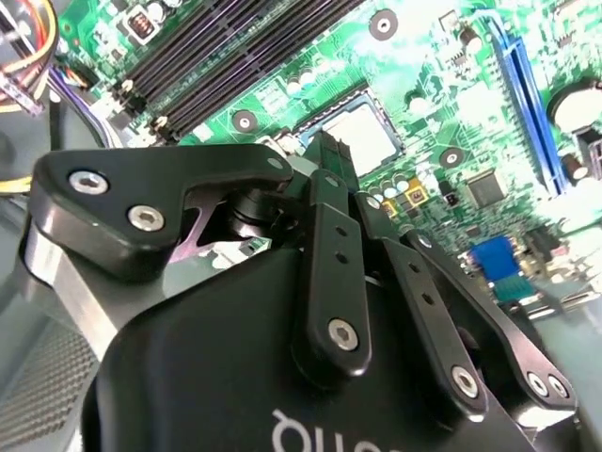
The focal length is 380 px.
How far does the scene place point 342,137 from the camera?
0.178m

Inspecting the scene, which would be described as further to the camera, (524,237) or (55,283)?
(524,237)

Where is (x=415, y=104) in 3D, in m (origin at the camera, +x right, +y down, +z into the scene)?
(0.053, -0.055, 0.169)

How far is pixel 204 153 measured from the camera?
0.343 ft

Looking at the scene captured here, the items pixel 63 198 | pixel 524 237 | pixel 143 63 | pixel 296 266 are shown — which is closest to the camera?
pixel 63 198

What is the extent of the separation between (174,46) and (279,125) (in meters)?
0.057

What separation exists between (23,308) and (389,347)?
0.704 ft

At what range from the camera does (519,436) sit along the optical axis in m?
0.080

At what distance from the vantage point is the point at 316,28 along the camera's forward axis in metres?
0.149

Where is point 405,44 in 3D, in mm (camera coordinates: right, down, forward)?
(45, -76, 156)

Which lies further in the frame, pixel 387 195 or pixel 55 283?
pixel 387 195

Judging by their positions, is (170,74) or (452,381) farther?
(170,74)

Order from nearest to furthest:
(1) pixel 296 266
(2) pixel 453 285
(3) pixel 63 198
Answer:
1. (3) pixel 63 198
2. (1) pixel 296 266
3. (2) pixel 453 285

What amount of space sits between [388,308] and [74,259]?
0.233 ft

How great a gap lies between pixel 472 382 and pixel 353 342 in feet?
0.093

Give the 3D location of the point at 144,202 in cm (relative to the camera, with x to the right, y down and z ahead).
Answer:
(-3.2, -0.5, 7.8)

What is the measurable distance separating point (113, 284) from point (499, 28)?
0.154m

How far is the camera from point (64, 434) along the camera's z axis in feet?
0.379

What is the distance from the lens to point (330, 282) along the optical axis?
79 mm

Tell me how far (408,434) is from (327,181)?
0.274ft

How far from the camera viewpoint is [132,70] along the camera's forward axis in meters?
0.161

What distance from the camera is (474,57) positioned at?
0.159 meters

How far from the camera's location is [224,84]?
0.543 ft
